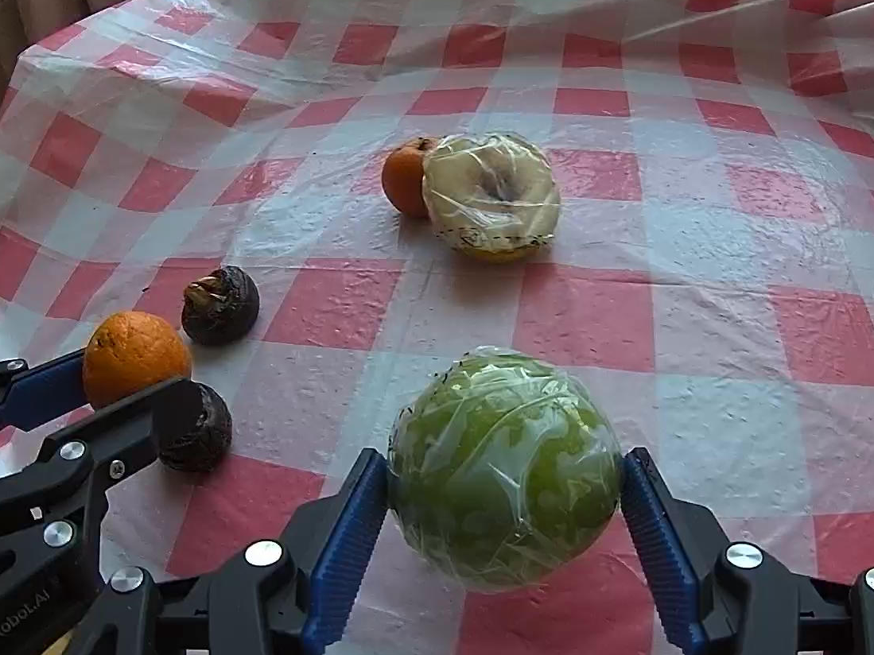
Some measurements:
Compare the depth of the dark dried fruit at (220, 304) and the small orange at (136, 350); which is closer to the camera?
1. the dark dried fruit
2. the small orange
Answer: 2.
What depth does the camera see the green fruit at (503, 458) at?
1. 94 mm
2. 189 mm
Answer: 1.
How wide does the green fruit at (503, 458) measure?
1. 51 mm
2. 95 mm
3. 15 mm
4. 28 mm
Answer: 1.
